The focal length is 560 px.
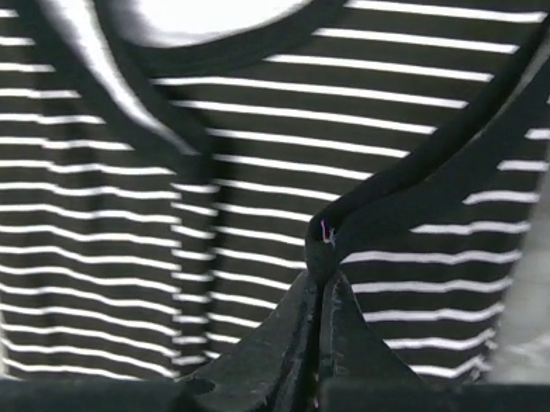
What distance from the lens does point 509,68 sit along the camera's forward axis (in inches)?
6.28

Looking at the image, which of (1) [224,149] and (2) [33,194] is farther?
(2) [33,194]

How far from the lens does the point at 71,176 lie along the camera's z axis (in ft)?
0.747

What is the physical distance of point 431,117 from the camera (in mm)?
178

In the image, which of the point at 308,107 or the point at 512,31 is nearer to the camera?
the point at 512,31

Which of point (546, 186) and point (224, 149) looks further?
point (224, 149)

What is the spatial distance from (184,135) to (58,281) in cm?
9.2

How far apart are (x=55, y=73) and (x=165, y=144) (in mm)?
52

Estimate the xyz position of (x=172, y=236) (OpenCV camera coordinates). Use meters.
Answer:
(-0.039, 0.012, 0.221)

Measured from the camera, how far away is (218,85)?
0.203 meters

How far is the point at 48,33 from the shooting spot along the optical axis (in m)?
0.220

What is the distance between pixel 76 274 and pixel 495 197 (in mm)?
172

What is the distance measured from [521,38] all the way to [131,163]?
14.7 cm

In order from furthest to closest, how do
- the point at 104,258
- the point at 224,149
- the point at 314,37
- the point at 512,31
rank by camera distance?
1. the point at 104,258
2. the point at 224,149
3. the point at 314,37
4. the point at 512,31

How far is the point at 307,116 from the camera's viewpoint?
0.635 feet

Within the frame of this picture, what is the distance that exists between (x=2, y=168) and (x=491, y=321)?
20.0cm

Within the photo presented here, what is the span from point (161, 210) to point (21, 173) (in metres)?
0.061

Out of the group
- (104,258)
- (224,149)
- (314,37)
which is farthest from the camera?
(104,258)

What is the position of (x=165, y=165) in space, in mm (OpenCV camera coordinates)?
(-40, -15, 213)

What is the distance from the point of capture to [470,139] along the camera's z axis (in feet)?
0.539

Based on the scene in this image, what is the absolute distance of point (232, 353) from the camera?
0.092 m

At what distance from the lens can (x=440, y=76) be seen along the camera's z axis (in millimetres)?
175

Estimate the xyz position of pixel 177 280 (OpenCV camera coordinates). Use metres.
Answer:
(-0.038, 0.030, 0.225)
